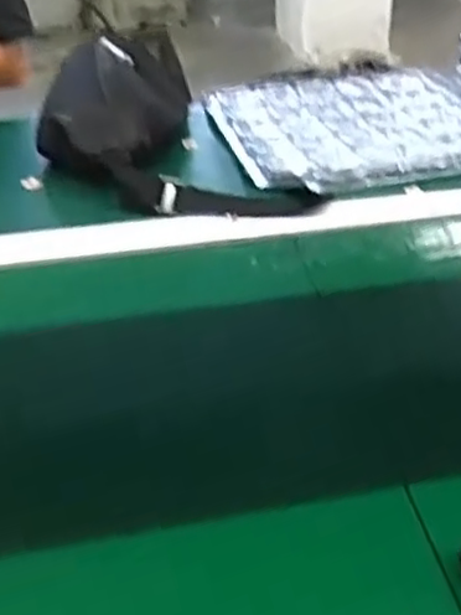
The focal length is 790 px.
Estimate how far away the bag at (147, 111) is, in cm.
80.3
